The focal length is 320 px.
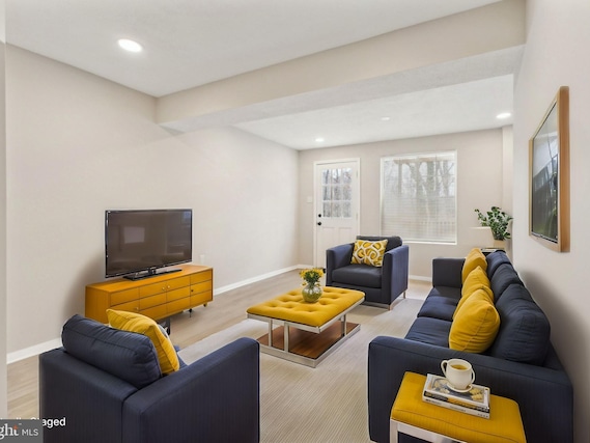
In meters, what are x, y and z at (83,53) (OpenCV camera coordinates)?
(-1.79, -1.42, 2.79)

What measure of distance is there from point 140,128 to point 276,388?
3.10m

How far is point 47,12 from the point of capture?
224 cm

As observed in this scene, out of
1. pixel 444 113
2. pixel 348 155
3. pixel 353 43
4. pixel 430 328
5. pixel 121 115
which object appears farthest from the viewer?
pixel 348 155

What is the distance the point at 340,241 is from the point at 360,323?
9.84ft

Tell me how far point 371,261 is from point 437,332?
2.25m

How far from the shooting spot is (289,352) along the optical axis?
2658mm

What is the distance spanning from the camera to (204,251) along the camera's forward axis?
4521mm

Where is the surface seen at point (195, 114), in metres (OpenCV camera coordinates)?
(-1.07, -1.16, 3.53)

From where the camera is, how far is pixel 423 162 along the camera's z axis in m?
5.61

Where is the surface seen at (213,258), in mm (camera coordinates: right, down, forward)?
(-1168, 536, 4651)

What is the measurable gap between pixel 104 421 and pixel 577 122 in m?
2.10

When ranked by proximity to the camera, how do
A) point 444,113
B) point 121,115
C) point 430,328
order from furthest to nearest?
point 444,113, point 121,115, point 430,328

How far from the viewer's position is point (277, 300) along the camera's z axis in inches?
119

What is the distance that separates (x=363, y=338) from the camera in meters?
3.04

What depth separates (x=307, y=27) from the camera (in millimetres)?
2384

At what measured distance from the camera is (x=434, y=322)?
2.33 metres

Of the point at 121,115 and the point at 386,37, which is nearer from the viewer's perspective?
the point at 386,37

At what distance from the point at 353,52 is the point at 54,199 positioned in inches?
114

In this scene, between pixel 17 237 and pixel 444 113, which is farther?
pixel 444 113

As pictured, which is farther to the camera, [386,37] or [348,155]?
[348,155]

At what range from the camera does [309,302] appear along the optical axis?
117 inches

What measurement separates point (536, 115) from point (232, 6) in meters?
2.05
